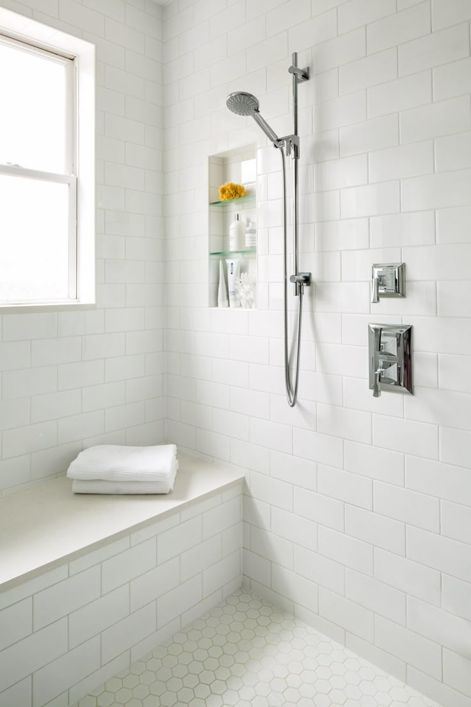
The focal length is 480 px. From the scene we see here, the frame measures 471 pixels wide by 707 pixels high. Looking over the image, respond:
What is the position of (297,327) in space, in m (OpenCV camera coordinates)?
(0.25, -0.11, 1.95)

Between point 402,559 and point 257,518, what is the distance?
2.26 feet

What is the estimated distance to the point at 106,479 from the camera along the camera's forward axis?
1988 millimetres

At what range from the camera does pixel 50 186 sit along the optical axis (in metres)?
2.23

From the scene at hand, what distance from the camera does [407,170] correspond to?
62.2 inches

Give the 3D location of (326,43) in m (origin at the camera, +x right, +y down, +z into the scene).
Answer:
(0.34, -1.15, 1.78)

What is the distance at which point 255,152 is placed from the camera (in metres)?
2.17

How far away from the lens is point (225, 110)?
85.9 inches

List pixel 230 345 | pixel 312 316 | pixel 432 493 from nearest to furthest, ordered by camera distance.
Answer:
pixel 432 493
pixel 312 316
pixel 230 345

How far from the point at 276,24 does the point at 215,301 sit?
120 centimetres

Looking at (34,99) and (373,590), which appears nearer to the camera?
(373,590)

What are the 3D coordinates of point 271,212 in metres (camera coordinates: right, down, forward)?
(0.15, -0.60, 2.01)

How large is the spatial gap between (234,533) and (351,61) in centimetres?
197

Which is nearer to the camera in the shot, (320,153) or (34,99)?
(320,153)

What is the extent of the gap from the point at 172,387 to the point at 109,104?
1429 millimetres

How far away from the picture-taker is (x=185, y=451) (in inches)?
98.6

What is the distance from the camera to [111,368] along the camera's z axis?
93.3 inches

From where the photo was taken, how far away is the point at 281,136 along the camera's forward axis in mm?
1948

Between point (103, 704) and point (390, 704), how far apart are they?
0.96 metres

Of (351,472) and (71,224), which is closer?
(351,472)

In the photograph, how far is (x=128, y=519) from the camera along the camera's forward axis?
1.79 metres

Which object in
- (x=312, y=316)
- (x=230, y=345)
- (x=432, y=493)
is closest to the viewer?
(x=432, y=493)

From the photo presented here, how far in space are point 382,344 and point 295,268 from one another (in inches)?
17.6
